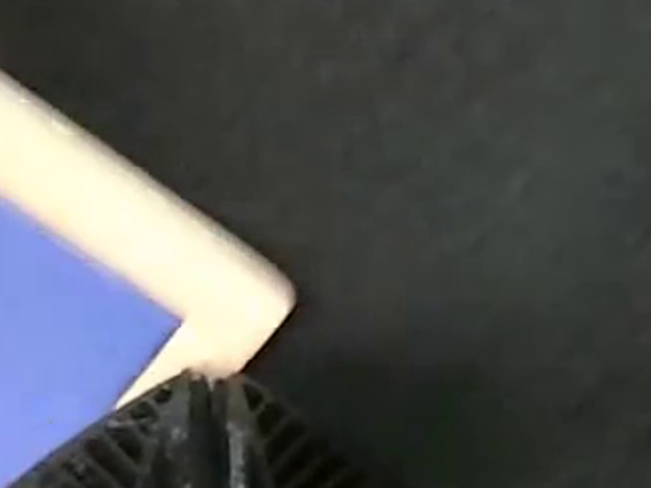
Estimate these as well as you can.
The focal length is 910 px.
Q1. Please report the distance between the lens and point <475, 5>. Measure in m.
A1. Approximately 0.112 metres.

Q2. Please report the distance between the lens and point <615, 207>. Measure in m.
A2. Approximately 0.122 metres.

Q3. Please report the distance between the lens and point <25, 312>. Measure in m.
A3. Approximately 0.122 metres.

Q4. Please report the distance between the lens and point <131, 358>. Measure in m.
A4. Approximately 0.125 metres.

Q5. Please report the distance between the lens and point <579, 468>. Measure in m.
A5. Approximately 0.136 metres.

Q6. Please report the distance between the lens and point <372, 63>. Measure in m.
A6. Approximately 0.113 metres.

